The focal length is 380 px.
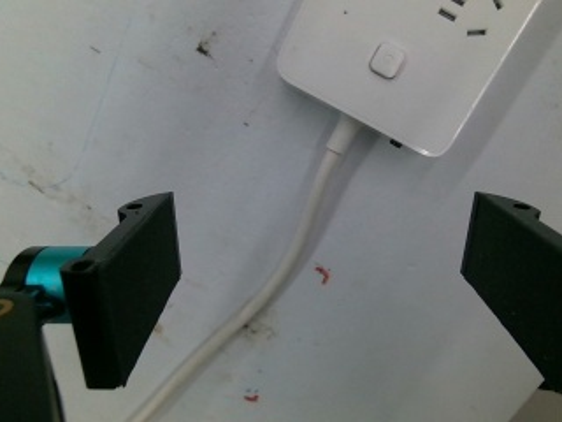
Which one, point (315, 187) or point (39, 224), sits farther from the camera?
point (39, 224)

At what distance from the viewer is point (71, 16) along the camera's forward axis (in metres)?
0.198

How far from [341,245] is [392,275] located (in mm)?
33

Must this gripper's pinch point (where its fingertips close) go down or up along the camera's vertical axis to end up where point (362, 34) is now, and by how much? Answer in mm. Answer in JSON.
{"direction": "up", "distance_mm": 81}

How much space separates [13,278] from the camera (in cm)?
7.9

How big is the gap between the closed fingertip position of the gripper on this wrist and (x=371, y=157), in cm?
9.8

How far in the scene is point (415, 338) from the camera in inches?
8.57

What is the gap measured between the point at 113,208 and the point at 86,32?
9.4cm

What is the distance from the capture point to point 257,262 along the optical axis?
0.714 ft

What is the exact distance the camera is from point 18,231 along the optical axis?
229 mm

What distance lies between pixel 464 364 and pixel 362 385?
0.060 metres

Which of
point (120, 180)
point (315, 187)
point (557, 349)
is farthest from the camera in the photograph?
point (120, 180)

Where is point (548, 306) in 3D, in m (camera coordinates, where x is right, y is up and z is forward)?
(0.055, -0.020, 0.076)

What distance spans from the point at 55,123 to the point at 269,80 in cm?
12.1

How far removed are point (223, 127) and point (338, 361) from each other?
0.492 ft

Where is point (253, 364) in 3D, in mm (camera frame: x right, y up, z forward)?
(-16, -94, 232)

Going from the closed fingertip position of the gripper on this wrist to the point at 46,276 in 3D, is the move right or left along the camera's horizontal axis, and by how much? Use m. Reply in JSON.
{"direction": "left", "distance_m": 0.059}

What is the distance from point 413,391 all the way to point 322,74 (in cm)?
18.8

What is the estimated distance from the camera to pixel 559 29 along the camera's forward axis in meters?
0.177

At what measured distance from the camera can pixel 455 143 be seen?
0.628ft

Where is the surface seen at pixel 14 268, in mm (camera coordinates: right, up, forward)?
(-56, -12, 80)

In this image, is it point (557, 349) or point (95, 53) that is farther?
point (95, 53)

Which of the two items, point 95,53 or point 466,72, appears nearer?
point 466,72

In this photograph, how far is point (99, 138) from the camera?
0.691 feet

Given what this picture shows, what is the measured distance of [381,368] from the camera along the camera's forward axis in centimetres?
22.4

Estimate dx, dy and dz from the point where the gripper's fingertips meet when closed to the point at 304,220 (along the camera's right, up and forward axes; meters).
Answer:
(0.001, 0.002, 0.090)

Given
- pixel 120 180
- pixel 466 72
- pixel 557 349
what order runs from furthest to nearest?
pixel 120 180
pixel 466 72
pixel 557 349
